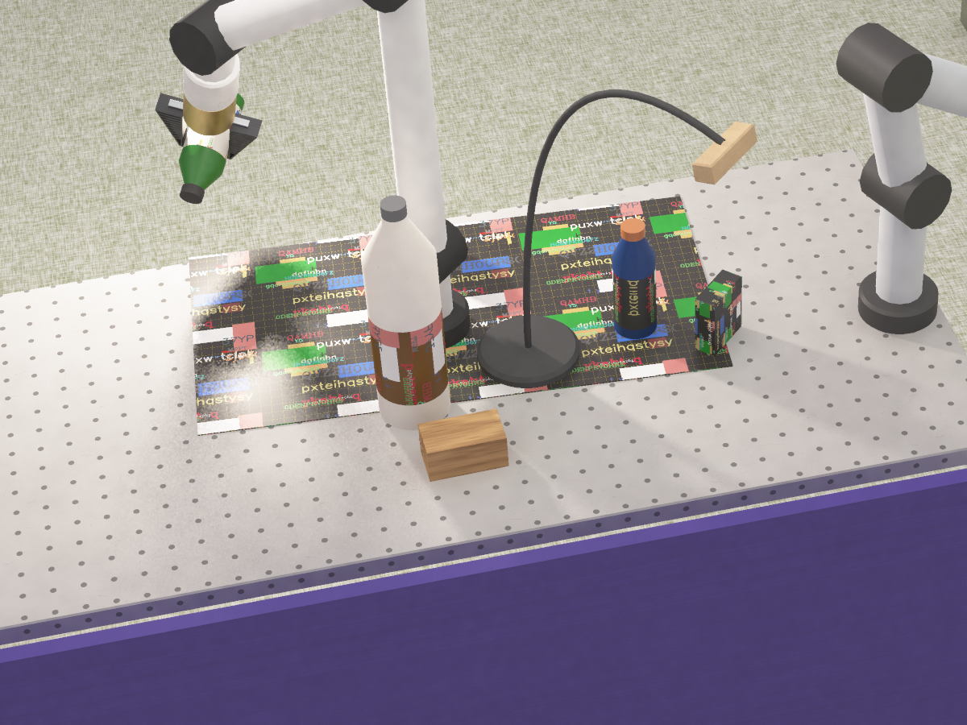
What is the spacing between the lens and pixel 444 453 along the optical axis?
282.9cm

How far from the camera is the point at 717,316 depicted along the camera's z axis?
295.3 centimetres

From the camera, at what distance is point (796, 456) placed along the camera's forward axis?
284.8cm

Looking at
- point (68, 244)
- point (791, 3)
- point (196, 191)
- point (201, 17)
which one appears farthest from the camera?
point (791, 3)

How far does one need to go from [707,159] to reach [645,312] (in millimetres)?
450

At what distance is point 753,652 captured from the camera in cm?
276.0

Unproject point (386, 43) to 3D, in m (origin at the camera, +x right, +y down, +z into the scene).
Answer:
(-0.111, -0.365, 2.757)

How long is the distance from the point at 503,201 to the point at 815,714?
167.2cm

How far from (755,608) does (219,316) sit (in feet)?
2.71

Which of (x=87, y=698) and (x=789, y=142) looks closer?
(x=87, y=698)

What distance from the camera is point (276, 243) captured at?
14.031ft

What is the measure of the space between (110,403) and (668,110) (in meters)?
0.83

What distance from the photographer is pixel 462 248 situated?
9.790ft

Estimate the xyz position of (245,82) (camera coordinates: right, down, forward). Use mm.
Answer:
(-460, -541, 4665)

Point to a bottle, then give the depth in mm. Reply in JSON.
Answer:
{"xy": [634, 282], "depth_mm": 2962}

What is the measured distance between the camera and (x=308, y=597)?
2578 millimetres

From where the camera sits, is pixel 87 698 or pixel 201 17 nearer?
pixel 87 698

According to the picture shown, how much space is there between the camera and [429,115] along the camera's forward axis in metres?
2.83
